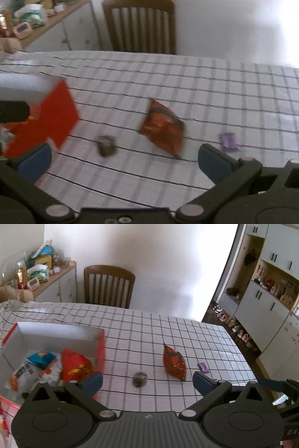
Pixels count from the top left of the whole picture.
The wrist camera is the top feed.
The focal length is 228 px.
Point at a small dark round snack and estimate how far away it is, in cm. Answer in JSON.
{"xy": [106, 146], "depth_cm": 36.8}
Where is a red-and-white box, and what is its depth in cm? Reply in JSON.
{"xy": [57, 119], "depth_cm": 39.6}
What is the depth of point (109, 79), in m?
0.565
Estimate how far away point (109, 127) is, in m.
0.435
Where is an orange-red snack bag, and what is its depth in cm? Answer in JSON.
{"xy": [162, 128], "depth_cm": 33.6}
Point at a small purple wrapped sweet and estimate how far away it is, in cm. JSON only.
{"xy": [227, 141], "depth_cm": 34.7}
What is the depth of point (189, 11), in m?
1.095
